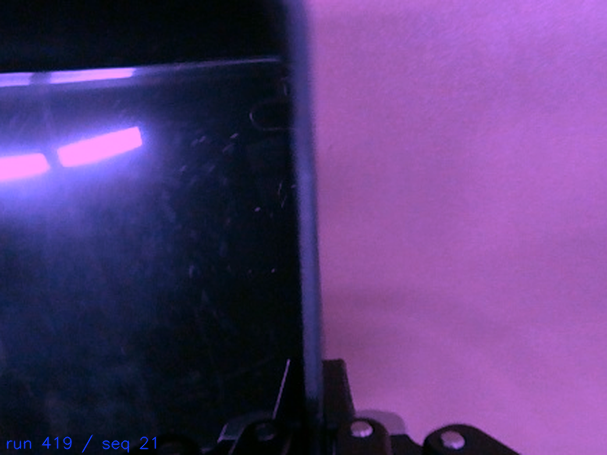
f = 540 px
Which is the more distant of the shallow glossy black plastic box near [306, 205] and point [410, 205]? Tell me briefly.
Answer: Point [410, 205] is the farther one.
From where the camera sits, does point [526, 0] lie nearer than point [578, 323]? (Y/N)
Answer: Y
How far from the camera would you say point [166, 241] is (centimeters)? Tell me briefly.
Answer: Looks like 22.0 centimeters.
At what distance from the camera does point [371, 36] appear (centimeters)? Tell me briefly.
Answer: Around 19.7 centimeters.
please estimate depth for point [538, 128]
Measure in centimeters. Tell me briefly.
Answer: 20.0 centimeters or so.
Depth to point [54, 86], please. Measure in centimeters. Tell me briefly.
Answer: About 20.7 centimeters.
